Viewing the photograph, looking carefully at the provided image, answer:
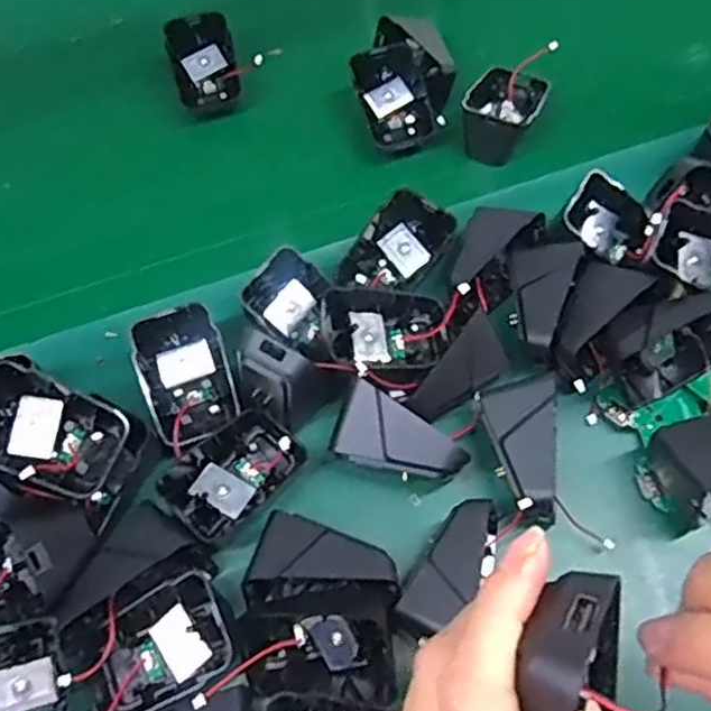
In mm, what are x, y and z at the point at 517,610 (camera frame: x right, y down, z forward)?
(39, 61, 185)

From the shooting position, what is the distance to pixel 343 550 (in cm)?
34.0

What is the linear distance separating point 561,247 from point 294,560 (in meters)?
0.22

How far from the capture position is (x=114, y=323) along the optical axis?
43.1 centimetres

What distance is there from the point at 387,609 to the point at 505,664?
16.2 cm

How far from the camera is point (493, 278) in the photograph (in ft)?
1.44

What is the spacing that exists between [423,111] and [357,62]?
0.05 metres

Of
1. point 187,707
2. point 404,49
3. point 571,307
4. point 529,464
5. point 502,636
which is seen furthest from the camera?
point 404,49

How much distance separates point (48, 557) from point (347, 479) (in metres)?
0.14

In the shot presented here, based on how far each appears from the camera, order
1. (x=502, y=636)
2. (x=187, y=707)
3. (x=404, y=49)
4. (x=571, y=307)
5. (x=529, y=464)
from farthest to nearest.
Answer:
1. (x=404, y=49)
2. (x=571, y=307)
3. (x=529, y=464)
4. (x=187, y=707)
5. (x=502, y=636)

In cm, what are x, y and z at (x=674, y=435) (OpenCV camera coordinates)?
(15.2, 3.8, 36.2)

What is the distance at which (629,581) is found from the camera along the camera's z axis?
36.6 centimetres

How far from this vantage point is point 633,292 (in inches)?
15.62

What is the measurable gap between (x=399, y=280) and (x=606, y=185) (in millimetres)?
130

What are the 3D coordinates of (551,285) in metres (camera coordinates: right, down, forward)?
(0.103, -0.037, 0.395)

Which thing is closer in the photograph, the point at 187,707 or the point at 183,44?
the point at 187,707

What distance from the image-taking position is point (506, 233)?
1.367 feet

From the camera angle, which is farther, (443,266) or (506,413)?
(443,266)

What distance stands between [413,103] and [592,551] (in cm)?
29.8

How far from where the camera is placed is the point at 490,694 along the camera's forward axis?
17.7 cm

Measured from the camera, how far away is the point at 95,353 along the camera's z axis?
425 millimetres

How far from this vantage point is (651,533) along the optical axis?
379 millimetres

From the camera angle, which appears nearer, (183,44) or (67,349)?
(67,349)
